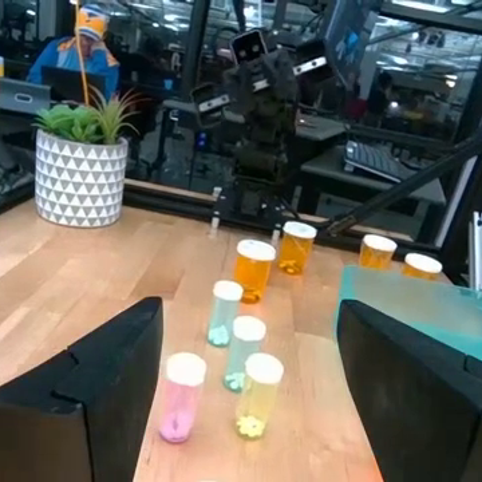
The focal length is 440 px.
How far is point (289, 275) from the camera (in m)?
0.633
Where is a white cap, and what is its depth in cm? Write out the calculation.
Pixel: (265, 368)
Edges: (245, 368), (283, 368)
Size in pixels = 283 - 245 = 38 px
Actual size: about 2.7 cm
Depth = focal length * actual size / size in pixels = 440 * 2.7 / 38 = 31.3 cm
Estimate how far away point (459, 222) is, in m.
0.752
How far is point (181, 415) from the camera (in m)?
0.303
